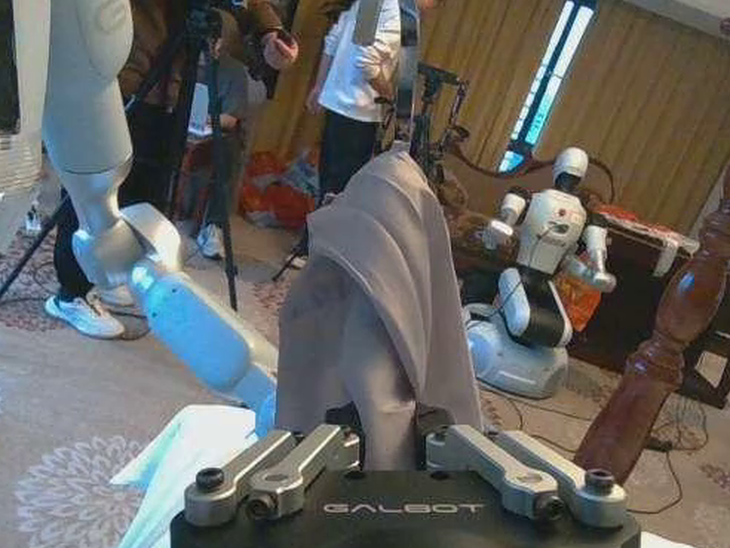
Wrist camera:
### Say whether the point at (91, 536) sits closer to the lens than the point at (505, 124) does.
1: Yes
2: No
1

### how far away is the point at (25, 456) from the camera in this shot
1: 2.4 feet
2: 4.6 feet
3: 8.8 feet
4: 16.7 feet
2

### How much distance separates the camera from the point at (204, 199)?
1: 10.6 feet
2: 22.2 feet
3: 46.6 feet
1

